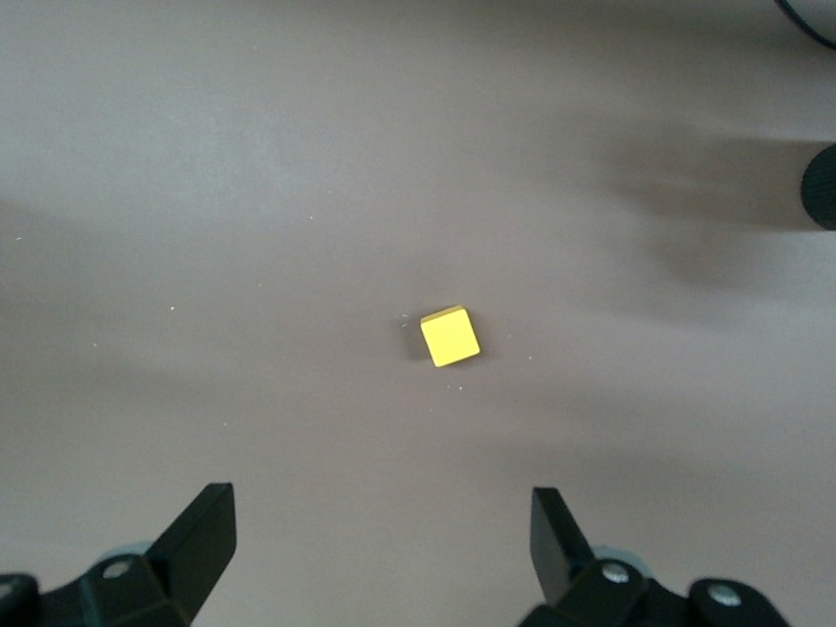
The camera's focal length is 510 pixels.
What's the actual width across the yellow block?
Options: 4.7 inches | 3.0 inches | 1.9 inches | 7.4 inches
1.9 inches
